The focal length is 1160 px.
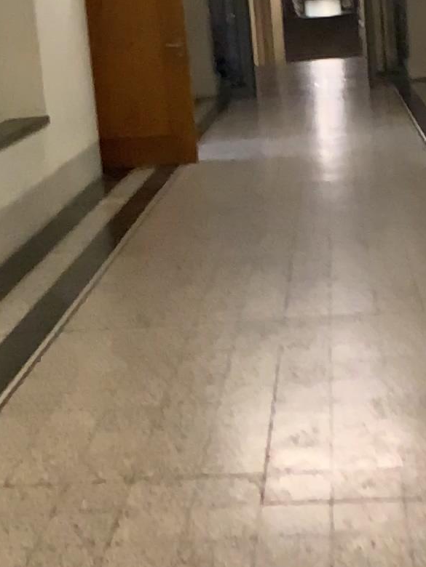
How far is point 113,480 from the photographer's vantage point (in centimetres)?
360

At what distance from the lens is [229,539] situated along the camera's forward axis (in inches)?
125

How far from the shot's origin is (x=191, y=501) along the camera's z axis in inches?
134

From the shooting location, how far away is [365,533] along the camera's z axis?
314 centimetres

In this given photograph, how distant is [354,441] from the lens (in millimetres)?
3738

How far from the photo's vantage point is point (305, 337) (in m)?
4.80
